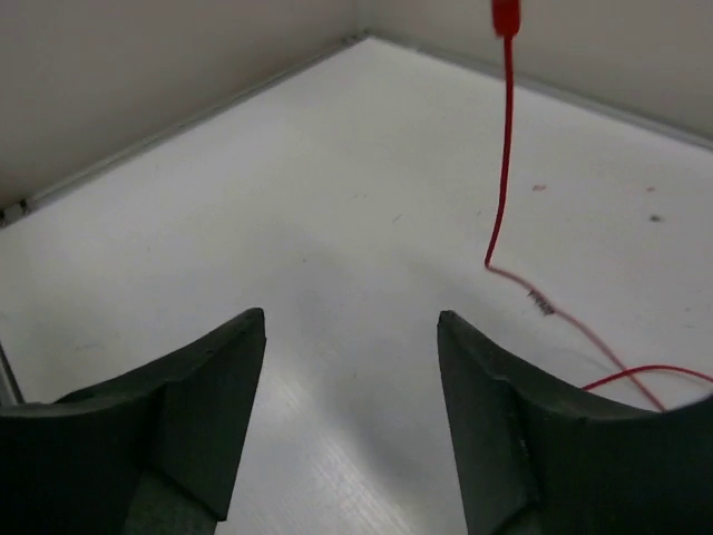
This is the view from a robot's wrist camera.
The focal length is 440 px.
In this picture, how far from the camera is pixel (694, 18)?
Around 480 millimetres.
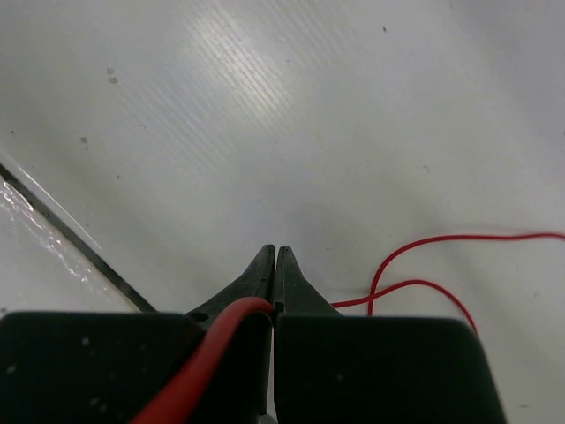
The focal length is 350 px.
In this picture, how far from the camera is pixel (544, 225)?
Around 228 millimetres.
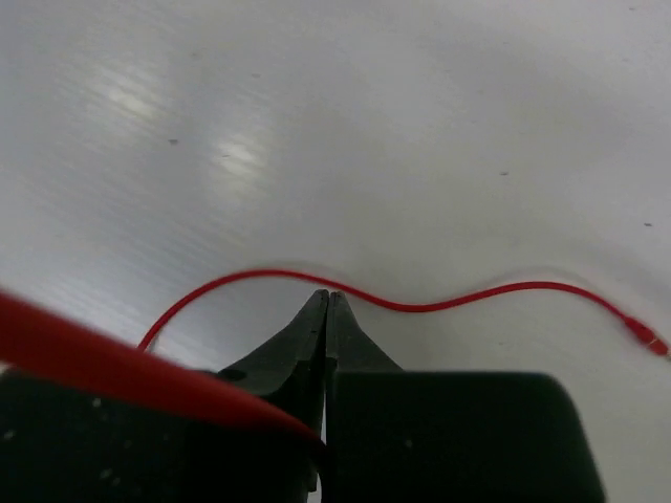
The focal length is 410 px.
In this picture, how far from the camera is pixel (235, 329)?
Around 166 millimetres.
